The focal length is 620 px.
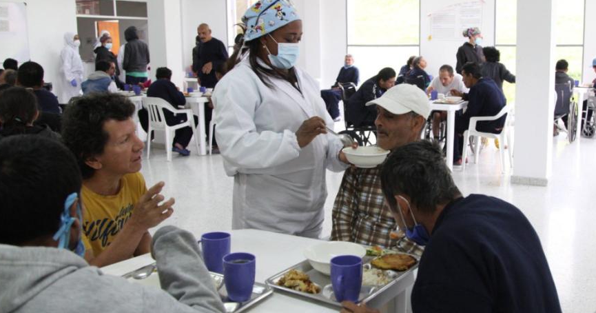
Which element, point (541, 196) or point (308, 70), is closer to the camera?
point (541, 196)

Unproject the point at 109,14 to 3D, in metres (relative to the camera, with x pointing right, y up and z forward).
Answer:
(-3.38, 2.53, 11.27)

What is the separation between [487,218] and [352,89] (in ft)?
25.6

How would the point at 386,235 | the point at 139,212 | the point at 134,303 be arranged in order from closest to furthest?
the point at 134,303 → the point at 139,212 → the point at 386,235

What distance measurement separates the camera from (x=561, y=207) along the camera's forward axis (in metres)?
4.87

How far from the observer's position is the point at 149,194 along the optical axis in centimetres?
160

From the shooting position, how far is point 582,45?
9.40 metres

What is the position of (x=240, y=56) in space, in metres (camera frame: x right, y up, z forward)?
(-0.21, 0.37, 2.32)

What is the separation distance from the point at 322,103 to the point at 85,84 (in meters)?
6.24

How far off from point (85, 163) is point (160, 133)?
6505mm

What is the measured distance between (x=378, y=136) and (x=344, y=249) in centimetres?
81

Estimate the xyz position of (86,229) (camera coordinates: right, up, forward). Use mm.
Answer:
(-612, -211, 1816)

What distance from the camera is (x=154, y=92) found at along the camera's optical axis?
23.9 feet

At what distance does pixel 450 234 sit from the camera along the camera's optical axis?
122 cm

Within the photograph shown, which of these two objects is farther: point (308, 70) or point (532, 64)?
point (308, 70)

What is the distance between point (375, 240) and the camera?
7.17 ft

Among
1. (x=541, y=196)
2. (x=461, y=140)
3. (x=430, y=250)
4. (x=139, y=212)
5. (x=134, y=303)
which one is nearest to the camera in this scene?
(x=134, y=303)

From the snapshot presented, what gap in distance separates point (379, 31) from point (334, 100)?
3555mm

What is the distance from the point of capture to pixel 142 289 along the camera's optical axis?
971 millimetres

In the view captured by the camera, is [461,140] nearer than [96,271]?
No

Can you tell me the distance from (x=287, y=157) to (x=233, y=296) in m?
0.77

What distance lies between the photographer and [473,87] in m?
6.26

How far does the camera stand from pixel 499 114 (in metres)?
6.18
